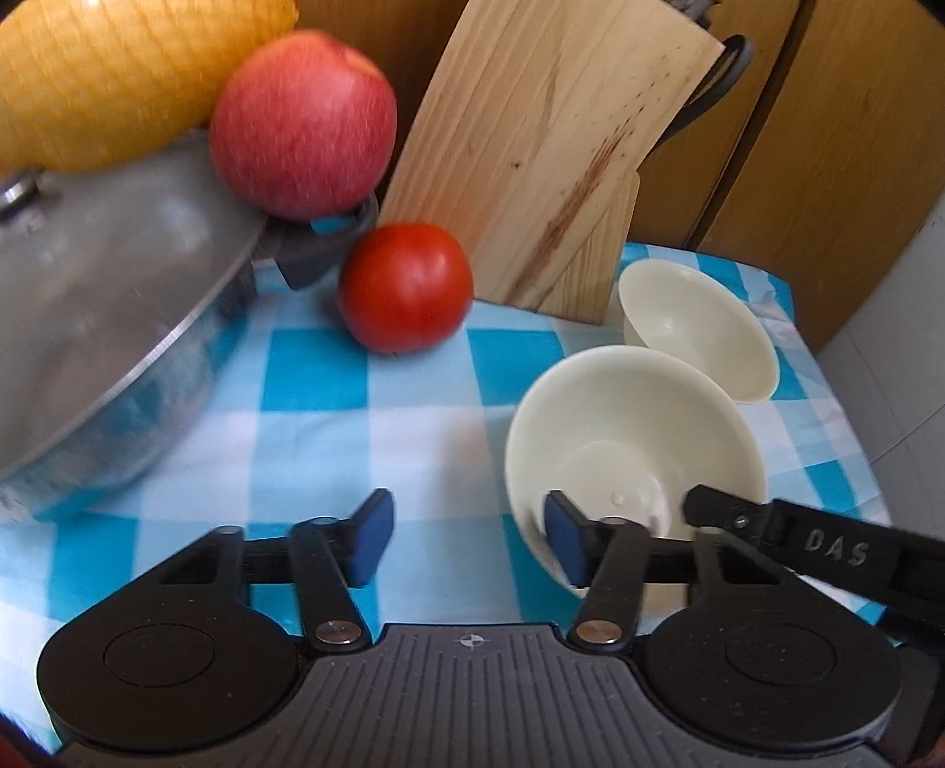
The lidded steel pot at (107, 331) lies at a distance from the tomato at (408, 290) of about 0.16 m.
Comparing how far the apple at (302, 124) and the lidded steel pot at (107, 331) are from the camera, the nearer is the apple.
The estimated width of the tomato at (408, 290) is 0.07 m.
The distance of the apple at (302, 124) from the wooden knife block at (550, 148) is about 0.12 m.
